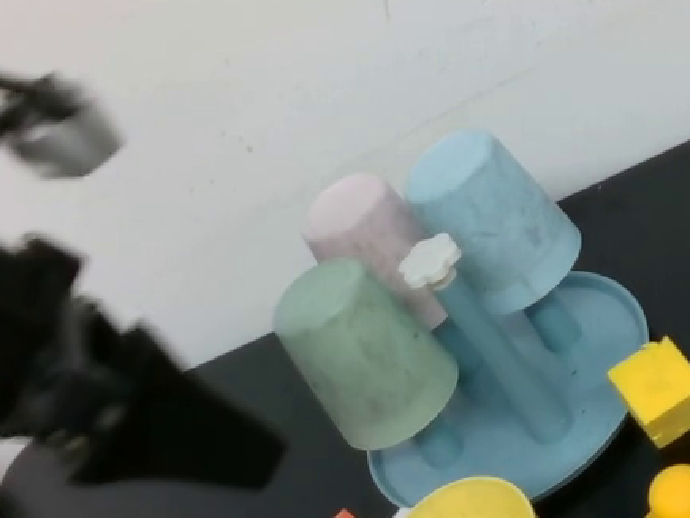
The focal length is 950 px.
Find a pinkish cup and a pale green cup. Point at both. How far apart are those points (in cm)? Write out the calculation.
Pinkish cup: at (360, 217), depth ≈ 43.2 cm
Pale green cup: at (364, 355), depth ≈ 39.9 cm
Difference in the image plane ≈ 6.2 cm
Depth difference = 43.2 - 39.9 = 3.3 cm
Straight-line distance = √(difference in the image plane² + depth difference²) = √(6.2² + 3.3²) = 7.0 cm
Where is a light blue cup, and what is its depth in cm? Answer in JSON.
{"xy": [491, 220], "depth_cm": 42.5}
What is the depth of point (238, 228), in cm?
60.6
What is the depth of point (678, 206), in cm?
50.3
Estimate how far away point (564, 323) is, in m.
0.47
